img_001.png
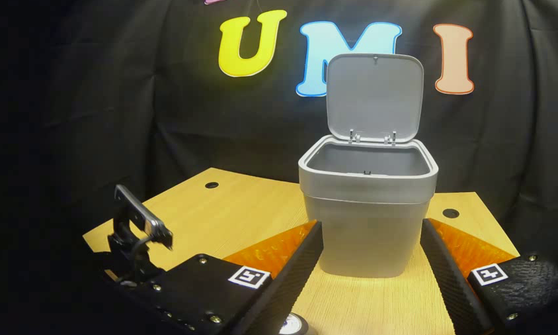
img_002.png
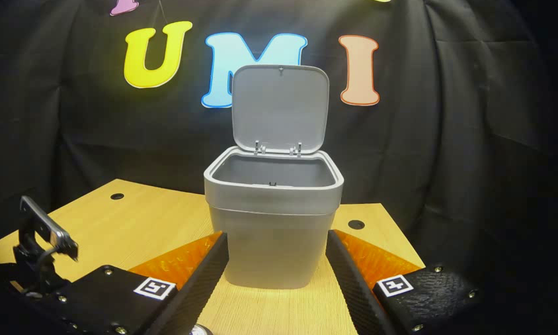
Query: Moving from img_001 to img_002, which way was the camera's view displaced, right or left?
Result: Right.
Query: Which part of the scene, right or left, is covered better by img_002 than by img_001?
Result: Right.
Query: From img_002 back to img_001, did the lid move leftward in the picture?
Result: No.
